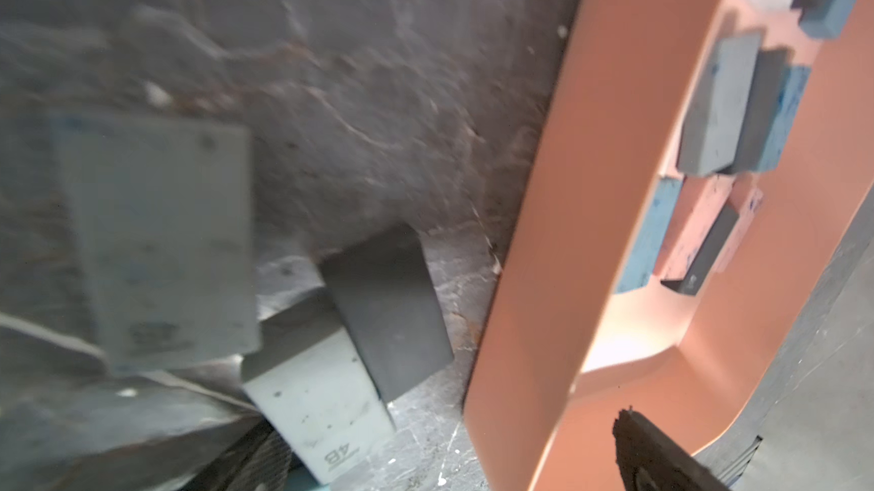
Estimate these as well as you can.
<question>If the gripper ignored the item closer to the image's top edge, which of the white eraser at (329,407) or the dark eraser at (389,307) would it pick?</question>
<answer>the white eraser</answer>
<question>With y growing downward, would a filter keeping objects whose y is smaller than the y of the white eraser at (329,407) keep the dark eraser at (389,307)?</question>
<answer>yes</answer>
